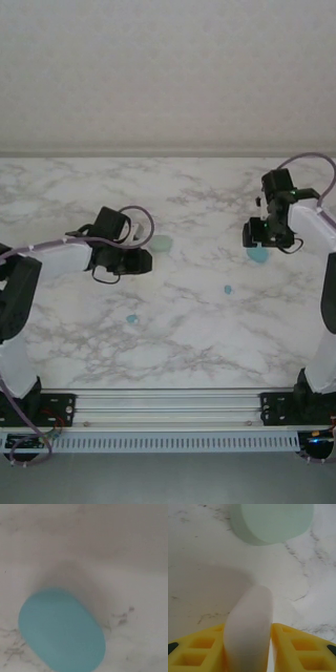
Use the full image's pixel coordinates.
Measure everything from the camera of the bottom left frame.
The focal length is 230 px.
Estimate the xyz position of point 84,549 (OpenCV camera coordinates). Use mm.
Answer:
(0, -25, 150)

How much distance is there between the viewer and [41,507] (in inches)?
5.68

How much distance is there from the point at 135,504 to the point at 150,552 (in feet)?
0.105

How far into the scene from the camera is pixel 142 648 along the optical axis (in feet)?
0.534

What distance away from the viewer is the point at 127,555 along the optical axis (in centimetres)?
15.3

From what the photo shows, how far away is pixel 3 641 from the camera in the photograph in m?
0.156

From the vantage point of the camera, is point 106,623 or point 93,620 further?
point 106,623

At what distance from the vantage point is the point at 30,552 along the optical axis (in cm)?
14.8

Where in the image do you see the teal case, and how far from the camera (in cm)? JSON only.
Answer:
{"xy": [62, 632], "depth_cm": 13.3}

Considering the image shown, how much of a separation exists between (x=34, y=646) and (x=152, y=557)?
0.094m

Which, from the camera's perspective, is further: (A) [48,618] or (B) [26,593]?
(B) [26,593]

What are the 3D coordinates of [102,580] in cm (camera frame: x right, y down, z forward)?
(1.2, -0.5, 15.4)

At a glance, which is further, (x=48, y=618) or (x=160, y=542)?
(x=160, y=542)

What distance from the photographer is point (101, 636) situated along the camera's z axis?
13.5 cm

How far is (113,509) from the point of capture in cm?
14.8

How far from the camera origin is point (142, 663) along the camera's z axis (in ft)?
0.540

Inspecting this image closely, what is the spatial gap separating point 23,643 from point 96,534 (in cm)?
9.0

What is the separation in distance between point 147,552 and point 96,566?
3.3 centimetres
